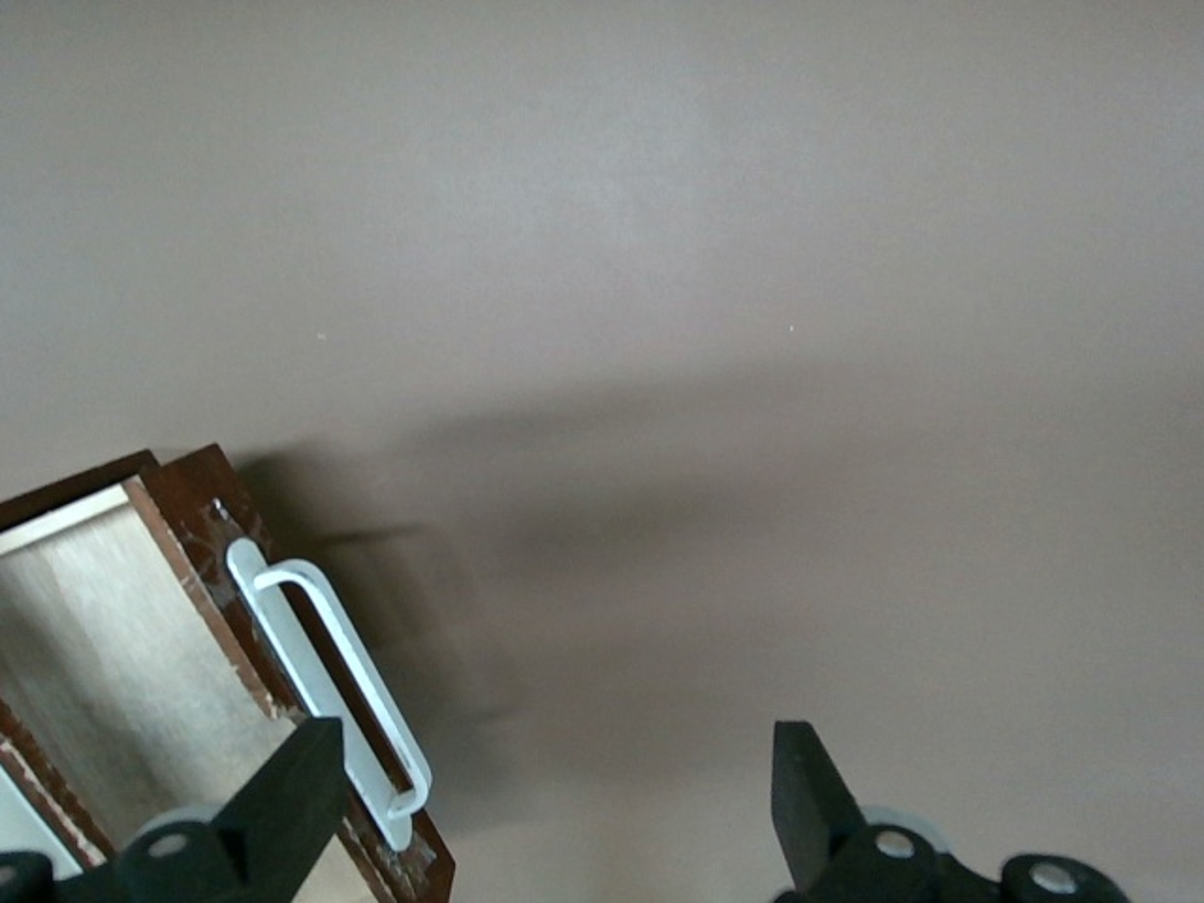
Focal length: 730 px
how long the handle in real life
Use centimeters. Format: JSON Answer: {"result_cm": 17.1}
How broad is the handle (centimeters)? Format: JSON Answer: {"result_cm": 4.1}
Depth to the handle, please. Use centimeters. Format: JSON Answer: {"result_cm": 39.7}
